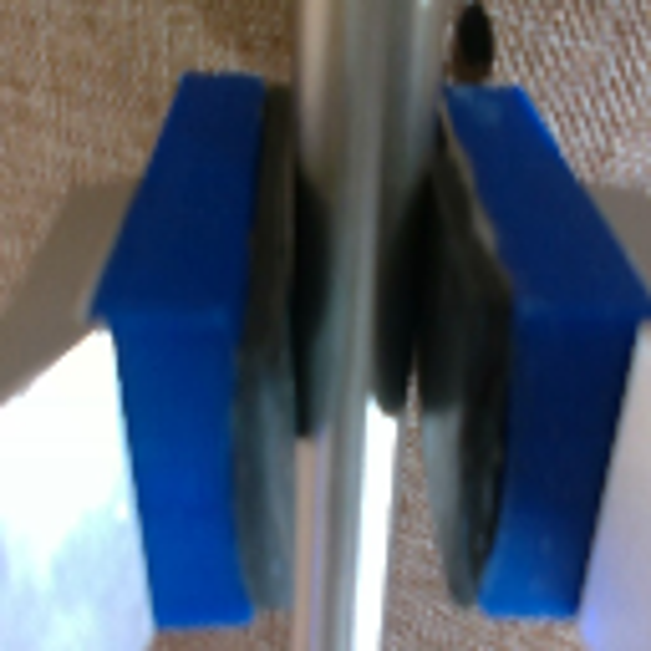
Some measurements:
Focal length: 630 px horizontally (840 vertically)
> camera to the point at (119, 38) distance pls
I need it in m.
Maybe 0.144 meters.
